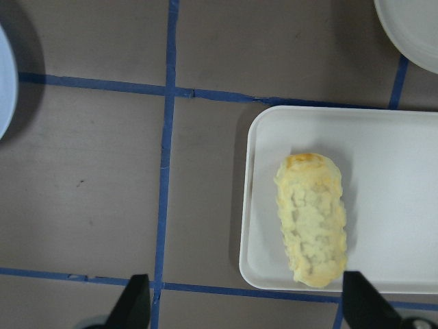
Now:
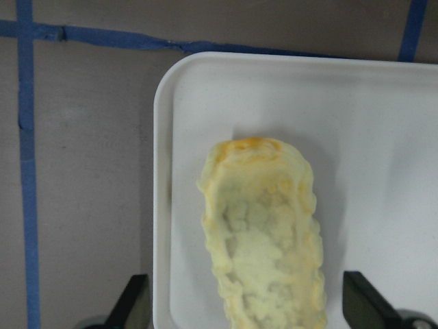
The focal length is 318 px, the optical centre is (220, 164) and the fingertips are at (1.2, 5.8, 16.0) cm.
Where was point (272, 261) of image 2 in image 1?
[318, 223]
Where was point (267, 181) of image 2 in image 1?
[317, 178]
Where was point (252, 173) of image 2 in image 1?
[308, 174]
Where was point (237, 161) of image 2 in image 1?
[299, 167]
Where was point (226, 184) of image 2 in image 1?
[293, 180]
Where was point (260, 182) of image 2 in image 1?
[313, 179]
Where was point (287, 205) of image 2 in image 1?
[328, 191]
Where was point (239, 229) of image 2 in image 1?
[300, 205]
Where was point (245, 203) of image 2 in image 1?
[304, 190]
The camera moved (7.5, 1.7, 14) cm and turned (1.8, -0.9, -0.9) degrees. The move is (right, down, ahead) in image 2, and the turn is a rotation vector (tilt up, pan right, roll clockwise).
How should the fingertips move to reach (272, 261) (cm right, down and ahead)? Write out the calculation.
Match in image 1: (318, 223)
Lens distortion: small
Corrected for the turn = (318, 223) rotated by (-1.8, 0.9, 0.9) degrees = (323, 235)
Shift in x = 323 - 272 = 51 px
Pixels from centre = 323 - 220 = 103 px
Depth = (focal length * move right - pixels from centre * move ahead) / shift = (318 * 7.5 - 103 * 14) / 51 = (2385 - 1442) / 51 = 943 / 51 = 18.5 cm
Right of the camera = (x - centre x) * depth / focal length = (272 - 220) * 18.5 / 318 = 3.0 cm
Down from the camera = (y - centre y) * depth / focal length = (261 - 164) * 18.5 / 318 = 5.6 cm
Offset = (right, down, depth) - fingertips = (3.0, 5.6, 18.5) - (1.2, 5.8, 16.0) = (1.8, -0.2, 2.5) cm
Between the fingers? no
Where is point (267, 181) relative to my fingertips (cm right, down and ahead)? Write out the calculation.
Match in image 1: (317, 178)
Lens distortion: small
Corrected for the turn = (317, 178) rotated by (-1.8, 0.9, 0.9) degrees = (322, 190)
Shift in x = 322 - 267 = 55 px
Pixels from centre = 322 - 220 = 102 px
Depth = (focal length * move right - pixels from centre * move ahead) / shift = (318 * 7.5 - 102 * 14) / 55 = (2385 - 1428) / 55 = 957 / 55 = 17.4 cm
Right of the camera = (x - centre x) * depth / focal length = (267 - 220) * 17.4 / 318 = 2.6 cm
Down from the camera = (y - centre y) * depth / focal length = (181 - 164) * 17.4 / 318 = 0.9 cm
Offset = (right, down, depth) - fingertips = (2.6, 0.9, 17.4) - (1.2, 5.8, 16.0) = (1.4, -4.9, 1.4) cm
Between the fingers? no
